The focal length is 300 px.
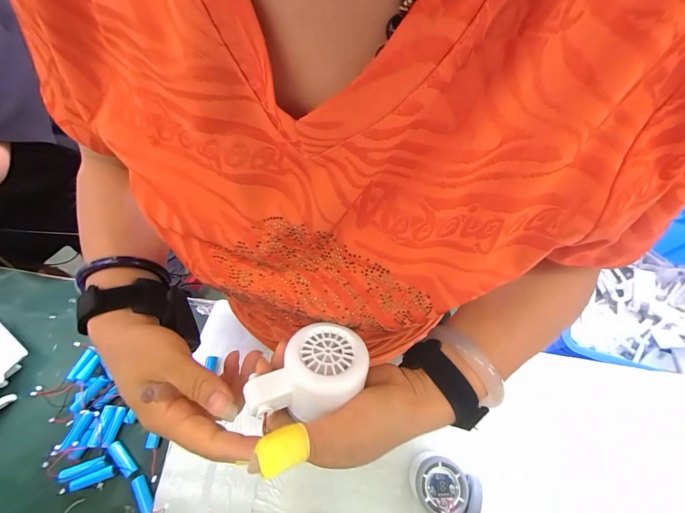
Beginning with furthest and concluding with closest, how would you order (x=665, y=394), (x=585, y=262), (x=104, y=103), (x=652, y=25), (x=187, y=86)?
(x=665, y=394) → (x=585, y=262) → (x=104, y=103) → (x=187, y=86) → (x=652, y=25)

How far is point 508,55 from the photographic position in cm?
11.8

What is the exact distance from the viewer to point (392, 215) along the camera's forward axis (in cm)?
16.8

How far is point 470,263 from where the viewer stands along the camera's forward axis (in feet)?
0.565

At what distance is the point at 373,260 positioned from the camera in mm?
185

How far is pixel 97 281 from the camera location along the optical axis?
24.4 centimetres

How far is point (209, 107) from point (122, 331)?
0.184m

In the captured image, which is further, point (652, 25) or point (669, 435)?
point (669, 435)

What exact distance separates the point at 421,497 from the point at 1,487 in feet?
1.752

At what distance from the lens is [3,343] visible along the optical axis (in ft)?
1.445

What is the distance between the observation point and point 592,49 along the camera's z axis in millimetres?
112

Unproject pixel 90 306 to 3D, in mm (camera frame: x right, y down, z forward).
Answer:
(-193, 38, 232)

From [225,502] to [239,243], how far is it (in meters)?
0.366

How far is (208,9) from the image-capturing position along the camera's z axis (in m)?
0.130

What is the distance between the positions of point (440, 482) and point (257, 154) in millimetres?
399

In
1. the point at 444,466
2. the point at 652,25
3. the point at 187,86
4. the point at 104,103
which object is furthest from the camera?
the point at 444,466

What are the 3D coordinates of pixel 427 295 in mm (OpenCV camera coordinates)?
(53, 25, 190)

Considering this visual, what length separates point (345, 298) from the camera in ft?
0.671

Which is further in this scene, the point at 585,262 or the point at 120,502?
the point at 120,502

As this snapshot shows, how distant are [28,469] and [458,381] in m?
0.559

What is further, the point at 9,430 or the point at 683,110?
the point at 9,430

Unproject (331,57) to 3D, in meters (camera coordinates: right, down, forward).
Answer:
(-0.005, -0.087, 0.133)

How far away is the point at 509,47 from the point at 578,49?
2.4 centimetres
